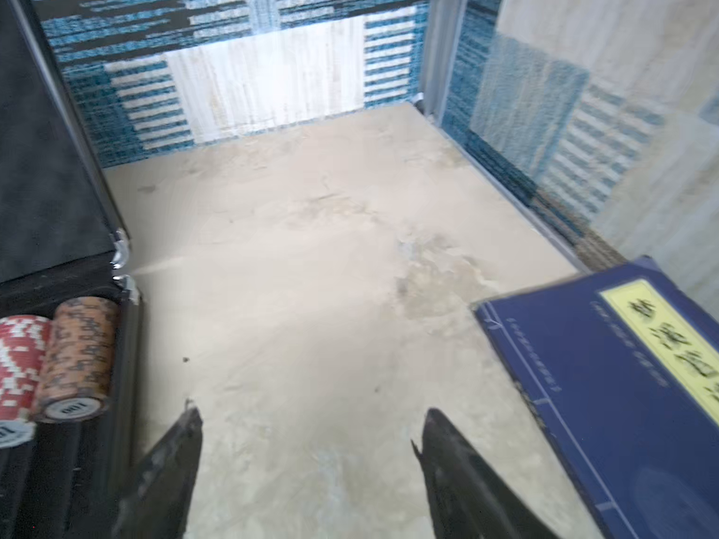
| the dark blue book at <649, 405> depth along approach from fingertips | 7 cm |
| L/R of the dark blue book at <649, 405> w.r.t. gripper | right |
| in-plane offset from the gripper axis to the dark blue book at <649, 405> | right 20 cm, down 7 cm |
